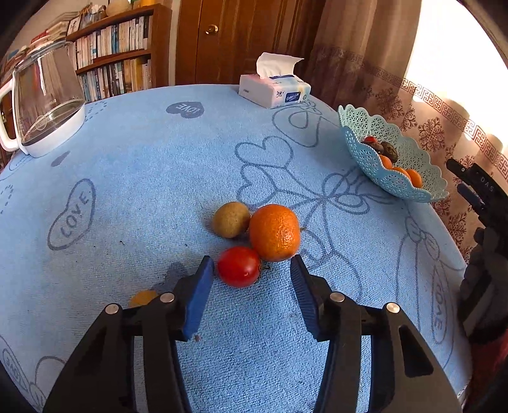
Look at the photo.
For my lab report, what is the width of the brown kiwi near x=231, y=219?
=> 3 cm.
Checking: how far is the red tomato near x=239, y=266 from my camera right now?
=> 11 cm.
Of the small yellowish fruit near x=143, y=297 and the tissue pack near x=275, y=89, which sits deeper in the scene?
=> The tissue pack.
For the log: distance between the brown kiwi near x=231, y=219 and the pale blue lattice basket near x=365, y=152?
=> 17 cm.
